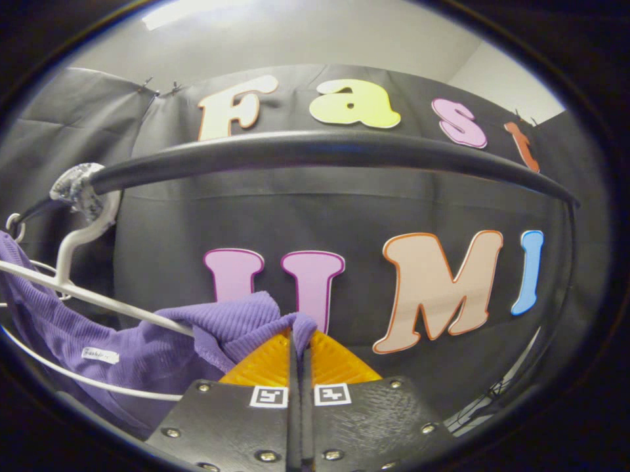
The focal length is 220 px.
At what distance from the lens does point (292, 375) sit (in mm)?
77

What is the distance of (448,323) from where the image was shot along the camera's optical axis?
37.8cm

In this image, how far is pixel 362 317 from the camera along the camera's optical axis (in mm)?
392

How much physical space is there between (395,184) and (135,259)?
670 mm

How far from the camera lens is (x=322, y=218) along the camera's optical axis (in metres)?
0.42

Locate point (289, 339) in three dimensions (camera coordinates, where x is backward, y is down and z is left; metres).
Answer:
(-0.115, 0.074, 0.015)

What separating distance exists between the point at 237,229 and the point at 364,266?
28.4cm

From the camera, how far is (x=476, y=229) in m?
0.39

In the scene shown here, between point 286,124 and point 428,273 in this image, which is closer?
point 428,273

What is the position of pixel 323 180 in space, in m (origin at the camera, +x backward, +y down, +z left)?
(-0.437, -0.135, -0.019)

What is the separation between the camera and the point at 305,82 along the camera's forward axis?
49.7cm

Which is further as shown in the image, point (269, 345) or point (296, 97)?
point (296, 97)

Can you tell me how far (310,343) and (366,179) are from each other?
0.40 m

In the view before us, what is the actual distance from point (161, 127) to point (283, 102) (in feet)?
1.35

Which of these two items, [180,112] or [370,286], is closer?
[370,286]

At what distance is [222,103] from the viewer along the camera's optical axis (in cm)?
48.1

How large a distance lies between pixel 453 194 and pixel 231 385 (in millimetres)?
537

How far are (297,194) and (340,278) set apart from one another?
218mm

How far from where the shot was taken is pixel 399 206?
41.2 cm

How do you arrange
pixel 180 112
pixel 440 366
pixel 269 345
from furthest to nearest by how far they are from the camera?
pixel 180 112 → pixel 440 366 → pixel 269 345

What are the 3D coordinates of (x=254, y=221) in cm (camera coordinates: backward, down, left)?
(-43.7, -3.5, 13.0)

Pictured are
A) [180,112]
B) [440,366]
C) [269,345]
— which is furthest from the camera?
[180,112]

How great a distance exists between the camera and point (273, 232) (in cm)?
43.1
